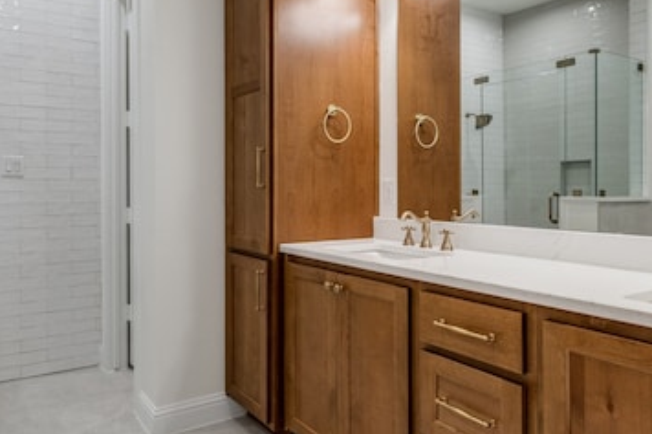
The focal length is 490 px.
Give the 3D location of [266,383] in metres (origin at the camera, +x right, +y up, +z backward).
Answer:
(-0.27, -0.71, -2.15)

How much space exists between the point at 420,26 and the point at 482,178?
0.76 metres

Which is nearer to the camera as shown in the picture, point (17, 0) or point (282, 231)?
point (282, 231)

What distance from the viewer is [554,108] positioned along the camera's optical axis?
1931mm

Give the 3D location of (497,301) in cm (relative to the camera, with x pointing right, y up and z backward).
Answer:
(42, -21, -135)

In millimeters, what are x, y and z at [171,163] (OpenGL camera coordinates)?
(-735, 251, -2233)

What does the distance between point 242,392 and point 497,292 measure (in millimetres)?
1420

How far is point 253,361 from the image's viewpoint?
7.33ft

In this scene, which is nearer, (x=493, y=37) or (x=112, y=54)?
(x=493, y=37)

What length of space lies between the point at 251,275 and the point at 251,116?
2.37 ft

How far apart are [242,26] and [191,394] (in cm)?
175

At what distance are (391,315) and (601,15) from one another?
1.22 meters

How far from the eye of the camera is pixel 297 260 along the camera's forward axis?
2056 mm

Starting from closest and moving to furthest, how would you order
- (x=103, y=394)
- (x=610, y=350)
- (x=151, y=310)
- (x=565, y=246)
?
1. (x=610, y=350)
2. (x=565, y=246)
3. (x=151, y=310)
4. (x=103, y=394)

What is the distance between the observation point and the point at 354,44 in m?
2.35

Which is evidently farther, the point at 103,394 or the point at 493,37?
the point at 103,394

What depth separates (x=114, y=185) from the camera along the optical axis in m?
2.94

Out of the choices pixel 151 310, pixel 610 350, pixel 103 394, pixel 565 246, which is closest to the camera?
pixel 610 350

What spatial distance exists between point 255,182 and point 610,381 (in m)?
1.46

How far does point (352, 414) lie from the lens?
180 centimetres

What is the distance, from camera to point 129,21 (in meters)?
2.93

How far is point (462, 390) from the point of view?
4.74ft

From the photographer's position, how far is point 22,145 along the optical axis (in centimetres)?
277
